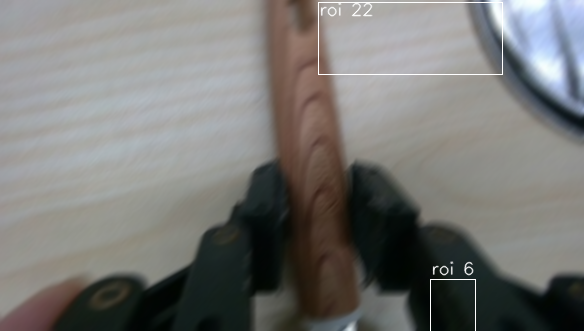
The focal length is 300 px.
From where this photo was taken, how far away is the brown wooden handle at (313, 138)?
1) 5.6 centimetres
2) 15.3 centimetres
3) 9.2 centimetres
3)
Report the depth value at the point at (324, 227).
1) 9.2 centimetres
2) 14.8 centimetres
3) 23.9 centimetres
1)
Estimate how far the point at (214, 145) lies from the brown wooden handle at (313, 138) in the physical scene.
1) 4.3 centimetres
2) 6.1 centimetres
1)
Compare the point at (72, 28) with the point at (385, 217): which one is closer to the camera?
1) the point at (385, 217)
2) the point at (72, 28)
1)
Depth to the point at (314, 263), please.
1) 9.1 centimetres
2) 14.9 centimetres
1)
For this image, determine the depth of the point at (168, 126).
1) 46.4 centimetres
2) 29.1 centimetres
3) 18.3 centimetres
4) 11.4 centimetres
4)
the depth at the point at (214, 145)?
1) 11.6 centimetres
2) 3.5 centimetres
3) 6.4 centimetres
1)
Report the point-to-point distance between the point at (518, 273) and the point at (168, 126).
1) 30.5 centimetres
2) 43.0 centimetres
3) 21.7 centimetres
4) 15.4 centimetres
4)
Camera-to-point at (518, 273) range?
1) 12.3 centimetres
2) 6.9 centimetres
1)
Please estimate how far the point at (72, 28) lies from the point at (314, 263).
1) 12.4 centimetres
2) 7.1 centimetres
1)
